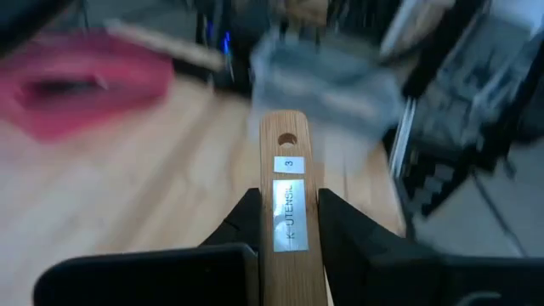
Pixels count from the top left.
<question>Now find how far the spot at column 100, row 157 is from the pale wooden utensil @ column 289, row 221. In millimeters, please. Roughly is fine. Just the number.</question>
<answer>394</answer>
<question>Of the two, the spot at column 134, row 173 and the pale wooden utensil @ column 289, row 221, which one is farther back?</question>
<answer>spot at column 134, row 173</answer>
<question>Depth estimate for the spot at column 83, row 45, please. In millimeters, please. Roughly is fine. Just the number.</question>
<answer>540</answer>
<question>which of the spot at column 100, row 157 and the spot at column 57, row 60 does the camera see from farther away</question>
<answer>spot at column 57, row 60</answer>
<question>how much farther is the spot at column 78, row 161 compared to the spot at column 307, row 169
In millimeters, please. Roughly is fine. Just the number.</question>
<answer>271</answer>
